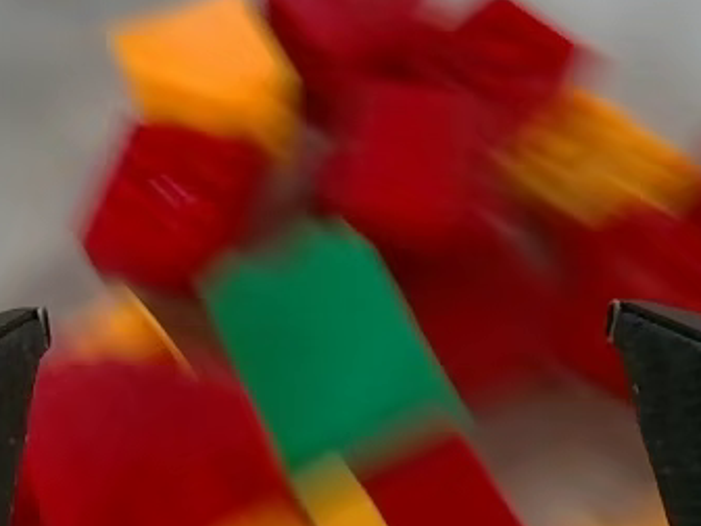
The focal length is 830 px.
[request] what's the real distance pixel (691, 257) to pixel (316, 464)
Give it in mm. Just the number.
[reply] 86
[request] Nearer to camera: pixel (40, 291), or pixel (695, 443)?
[reply] pixel (695, 443)
[request] Find out if pixel (460, 506) is farther than 50 mm from the camera
(Y/N)
[reply] Y
[request] camera to pixel (691, 257) distance pls
Give it in mm. Just the number.
[reply] 162
[request] If I'm looking through this camera, how far away is pixel (316, 464)? Give it in mm. Just the number.
[reply] 125
